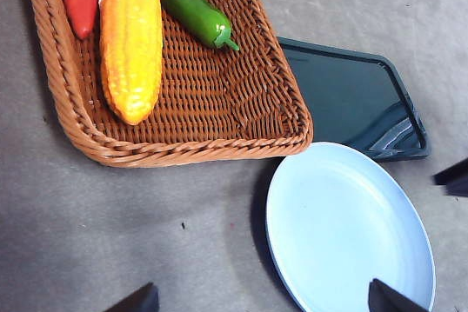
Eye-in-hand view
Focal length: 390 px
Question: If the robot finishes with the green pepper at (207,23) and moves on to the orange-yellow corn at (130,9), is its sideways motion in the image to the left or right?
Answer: Left

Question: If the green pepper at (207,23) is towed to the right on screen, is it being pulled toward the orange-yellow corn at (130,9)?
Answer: No

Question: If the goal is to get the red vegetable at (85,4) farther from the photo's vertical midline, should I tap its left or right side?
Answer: Right

